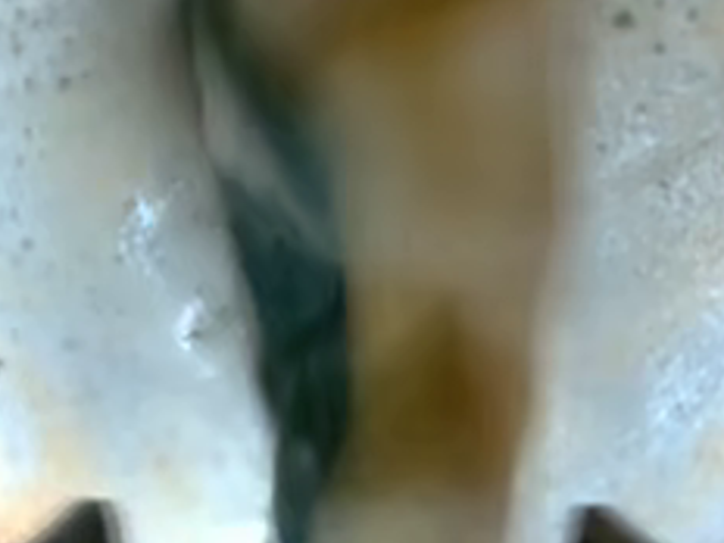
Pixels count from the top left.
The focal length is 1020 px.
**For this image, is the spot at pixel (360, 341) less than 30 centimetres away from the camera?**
Yes.

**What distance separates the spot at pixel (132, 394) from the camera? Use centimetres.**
16.9 centimetres.

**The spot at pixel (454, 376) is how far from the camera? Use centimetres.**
16.4 centimetres.

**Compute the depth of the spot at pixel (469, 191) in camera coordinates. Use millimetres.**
145 millimetres.

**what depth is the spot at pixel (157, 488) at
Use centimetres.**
18.1 centimetres.

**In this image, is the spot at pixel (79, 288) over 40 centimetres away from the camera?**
No.

